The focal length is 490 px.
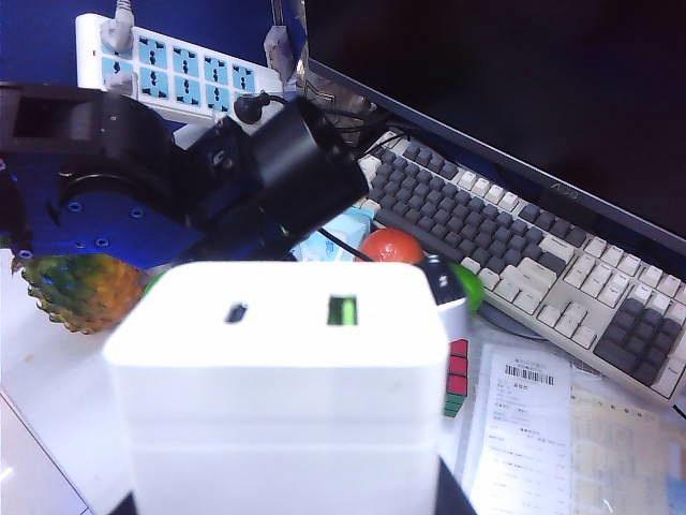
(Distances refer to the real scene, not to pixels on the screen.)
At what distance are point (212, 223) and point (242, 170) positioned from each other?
1.36 inches

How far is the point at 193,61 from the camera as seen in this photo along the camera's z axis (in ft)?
2.075

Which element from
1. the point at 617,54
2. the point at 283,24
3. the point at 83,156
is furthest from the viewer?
the point at 283,24

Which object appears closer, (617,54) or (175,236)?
(175,236)

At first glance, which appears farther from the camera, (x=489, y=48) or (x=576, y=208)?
(x=576, y=208)

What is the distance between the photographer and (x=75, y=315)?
494mm

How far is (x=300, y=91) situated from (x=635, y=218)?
0.450 m

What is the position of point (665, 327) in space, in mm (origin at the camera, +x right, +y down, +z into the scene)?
(323, 73, 500)

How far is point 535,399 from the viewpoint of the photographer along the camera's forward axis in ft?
1.619

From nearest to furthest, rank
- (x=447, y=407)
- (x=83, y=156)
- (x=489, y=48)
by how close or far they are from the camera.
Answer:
1. (x=83, y=156)
2. (x=489, y=48)
3. (x=447, y=407)

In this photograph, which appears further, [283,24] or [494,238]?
[283,24]

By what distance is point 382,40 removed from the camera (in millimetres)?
457

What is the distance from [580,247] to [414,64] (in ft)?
0.931

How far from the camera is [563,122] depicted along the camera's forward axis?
39.0cm

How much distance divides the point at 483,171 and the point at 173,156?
0.490 metres

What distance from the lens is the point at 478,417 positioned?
487 millimetres

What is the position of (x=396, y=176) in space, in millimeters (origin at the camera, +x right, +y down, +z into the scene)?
(61, -103, 634)

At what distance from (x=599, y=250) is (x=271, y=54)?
1.849 ft

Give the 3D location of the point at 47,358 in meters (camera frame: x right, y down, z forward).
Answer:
(-0.329, 0.112, 0.534)

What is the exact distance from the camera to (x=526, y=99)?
39.7cm

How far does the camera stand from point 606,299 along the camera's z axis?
0.524 metres

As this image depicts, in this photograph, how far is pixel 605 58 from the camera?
0.337 meters

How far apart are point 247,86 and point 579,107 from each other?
46.6cm
